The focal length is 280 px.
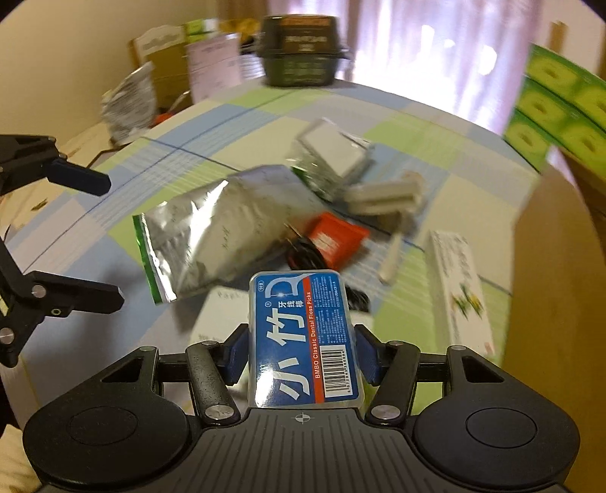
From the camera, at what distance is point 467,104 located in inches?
42.09

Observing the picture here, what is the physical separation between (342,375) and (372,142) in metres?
0.371

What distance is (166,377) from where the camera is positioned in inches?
3.31

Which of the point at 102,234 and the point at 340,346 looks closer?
the point at 340,346

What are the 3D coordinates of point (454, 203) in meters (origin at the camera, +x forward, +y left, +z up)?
(0.311, -0.190, 0.073)

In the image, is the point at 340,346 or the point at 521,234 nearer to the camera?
the point at 340,346

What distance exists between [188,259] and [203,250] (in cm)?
1.3

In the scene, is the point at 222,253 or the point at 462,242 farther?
the point at 462,242

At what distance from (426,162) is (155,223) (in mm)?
361

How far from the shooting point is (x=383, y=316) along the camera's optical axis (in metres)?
0.218

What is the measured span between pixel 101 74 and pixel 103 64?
0.212ft

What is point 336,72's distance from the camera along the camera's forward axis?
1.789 feet

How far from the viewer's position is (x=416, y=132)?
0.427 metres

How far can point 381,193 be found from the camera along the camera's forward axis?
0.238 meters

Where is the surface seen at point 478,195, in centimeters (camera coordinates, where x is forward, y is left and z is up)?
(32.5, -24.2, 9.1)

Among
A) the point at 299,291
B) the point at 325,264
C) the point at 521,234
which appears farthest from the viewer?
the point at 521,234

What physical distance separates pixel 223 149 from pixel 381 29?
4.175ft

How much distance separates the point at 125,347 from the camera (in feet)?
0.628

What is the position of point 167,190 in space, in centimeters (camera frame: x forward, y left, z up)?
(32.0, 16.7, 8.9)

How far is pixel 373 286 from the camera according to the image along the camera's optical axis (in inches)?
9.34

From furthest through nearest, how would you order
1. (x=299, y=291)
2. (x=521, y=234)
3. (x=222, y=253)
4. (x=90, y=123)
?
(x=90, y=123)
(x=521, y=234)
(x=222, y=253)
(x=299, y=291)

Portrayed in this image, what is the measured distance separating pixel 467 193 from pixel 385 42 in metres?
1.254

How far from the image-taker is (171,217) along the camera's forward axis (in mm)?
201
